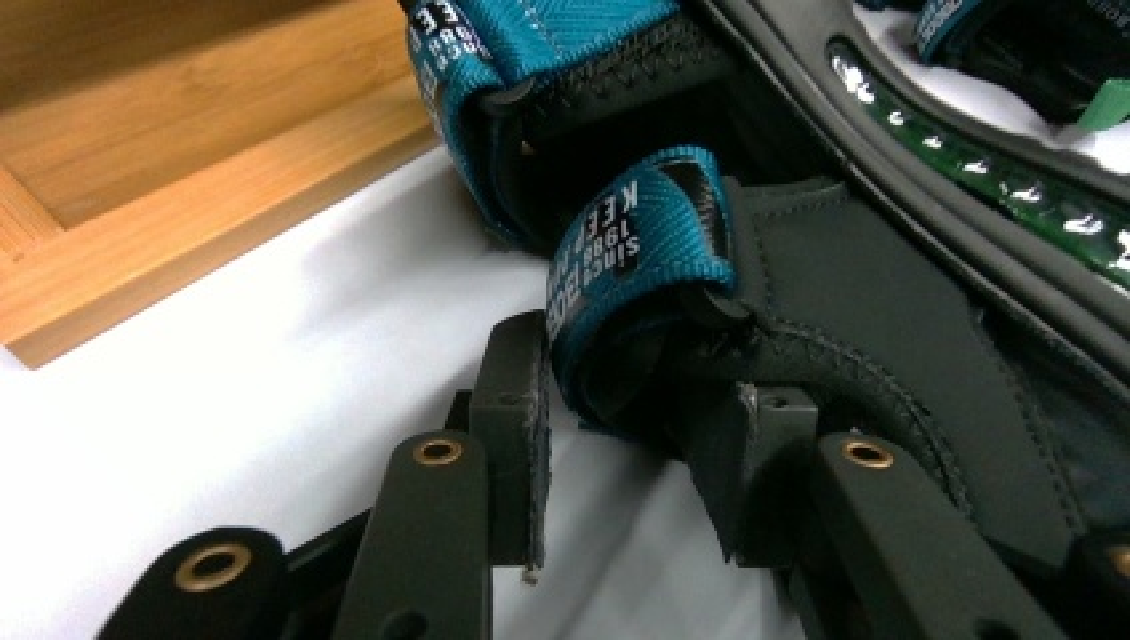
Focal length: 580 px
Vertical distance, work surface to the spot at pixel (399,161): 0.0 cm.
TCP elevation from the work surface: 2.3 cm.
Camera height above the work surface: 11.8 cm.
